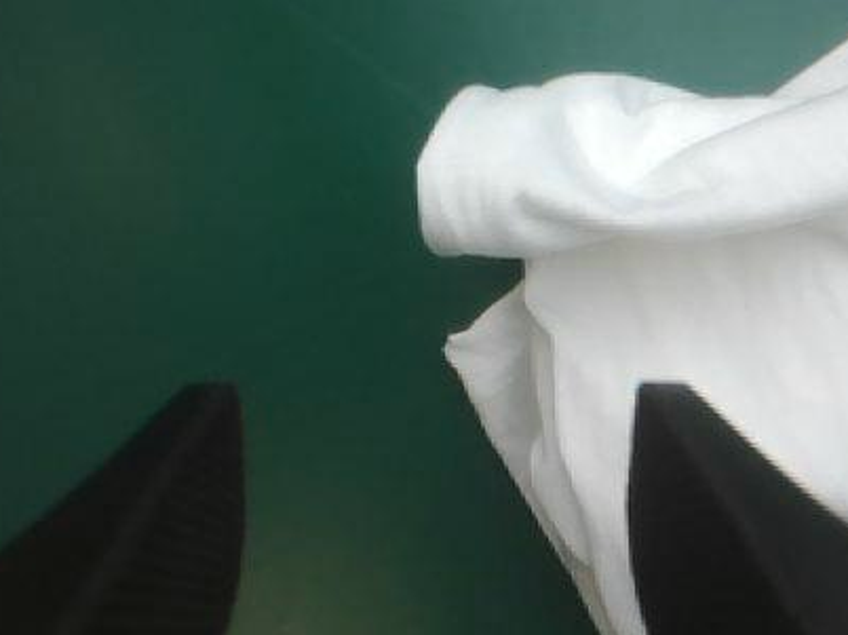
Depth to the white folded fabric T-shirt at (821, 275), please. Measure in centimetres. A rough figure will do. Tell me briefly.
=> Roughly 27 cm from the viewpoint.
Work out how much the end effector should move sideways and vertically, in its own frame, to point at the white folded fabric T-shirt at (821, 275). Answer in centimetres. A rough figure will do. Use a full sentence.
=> It's 10 cm to the right and 4 cm down in the gripper's frame.
